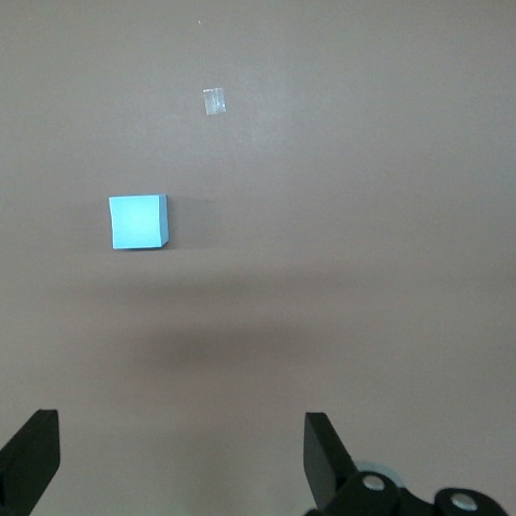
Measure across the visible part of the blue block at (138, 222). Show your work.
Actual size ~ 6.3 cm
Edge pixels: (137, 196), (140, 249)
Size in pixels = sqrt((140 - 137)**2 + (249 - 196)**2) = 53 px
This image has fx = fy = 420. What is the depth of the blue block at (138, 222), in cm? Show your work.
Depth = focal length * actual size / size in pixels = 420 * 6.3 / 53 = 49.9 cm
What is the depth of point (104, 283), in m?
0.571
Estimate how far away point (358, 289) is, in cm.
55.6
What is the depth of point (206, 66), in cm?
50.7
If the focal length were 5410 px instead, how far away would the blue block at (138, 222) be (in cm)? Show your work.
Depth = focal length * actual size / size in pixels = 5410 * 6.3 / 53 = 643.1 cm
